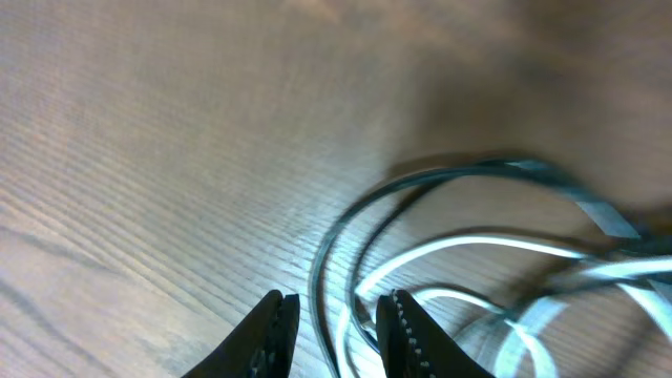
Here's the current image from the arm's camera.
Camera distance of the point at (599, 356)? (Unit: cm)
~15.5 cm

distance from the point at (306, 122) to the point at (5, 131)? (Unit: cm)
~20.9 cm

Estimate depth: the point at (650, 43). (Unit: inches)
~5.5 in

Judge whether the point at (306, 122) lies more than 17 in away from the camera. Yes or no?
no

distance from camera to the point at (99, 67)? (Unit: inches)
~8.0 in

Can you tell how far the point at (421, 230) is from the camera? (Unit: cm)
~16.9 cm

